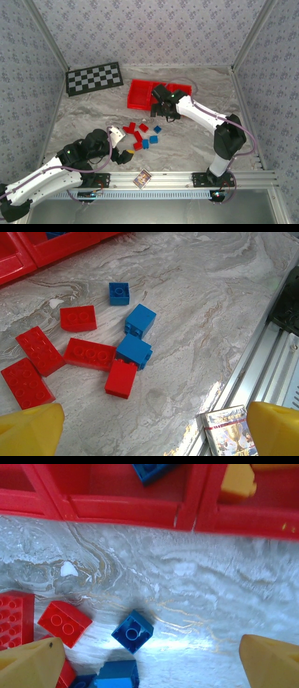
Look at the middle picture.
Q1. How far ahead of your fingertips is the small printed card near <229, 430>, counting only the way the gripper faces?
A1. 0.095 m in the pointing direction.

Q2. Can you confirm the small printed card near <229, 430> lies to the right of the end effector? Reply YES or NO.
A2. YES

